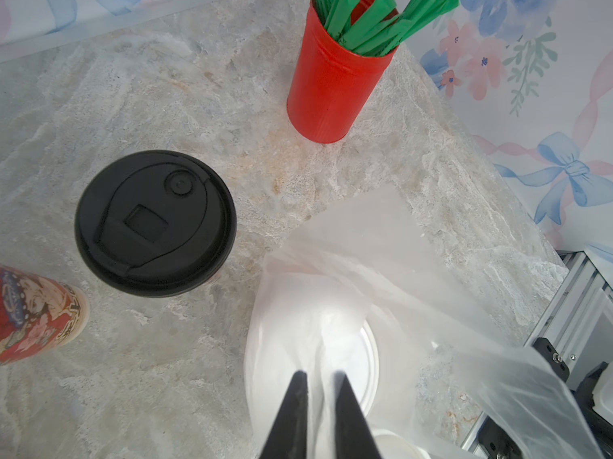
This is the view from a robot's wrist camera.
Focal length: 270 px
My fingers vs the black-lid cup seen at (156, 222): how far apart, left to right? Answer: Should be 9.8 centimetres left.
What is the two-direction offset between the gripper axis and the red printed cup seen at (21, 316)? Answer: It's 20.4 centimetres left and 4.5 centimetres down in the gripper's frame.
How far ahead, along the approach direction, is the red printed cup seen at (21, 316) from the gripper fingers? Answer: Something like 7.6 centimetres.
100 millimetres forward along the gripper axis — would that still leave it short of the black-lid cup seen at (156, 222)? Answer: No
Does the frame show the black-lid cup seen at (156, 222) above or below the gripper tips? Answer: In the frame, the black-lid cup seen at (156, 222) is above the gripper tips.
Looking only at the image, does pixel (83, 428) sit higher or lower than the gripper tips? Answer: In the image, pixel (83, 428) appears lower than the gripper tips.
